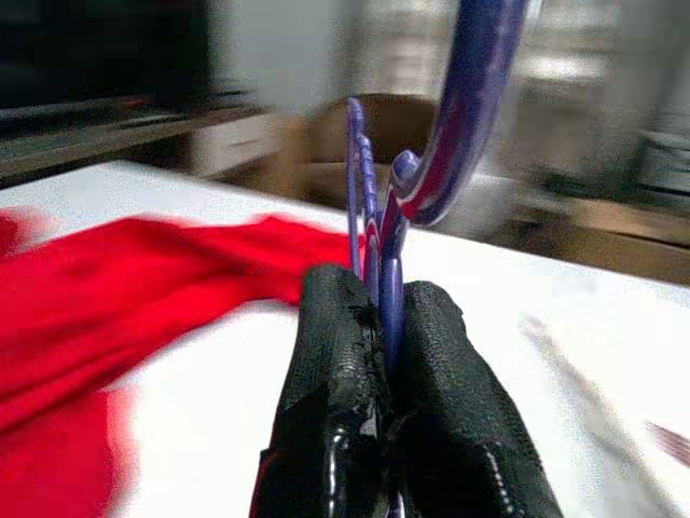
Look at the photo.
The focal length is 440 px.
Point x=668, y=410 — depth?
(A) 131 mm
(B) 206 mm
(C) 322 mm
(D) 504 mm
(C)
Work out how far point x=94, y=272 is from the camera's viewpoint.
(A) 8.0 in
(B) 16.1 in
(B)
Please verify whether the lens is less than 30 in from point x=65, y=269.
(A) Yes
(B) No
(A)
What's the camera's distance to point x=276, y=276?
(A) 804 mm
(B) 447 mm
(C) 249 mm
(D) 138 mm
(B)
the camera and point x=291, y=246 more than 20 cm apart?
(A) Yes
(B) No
(A)
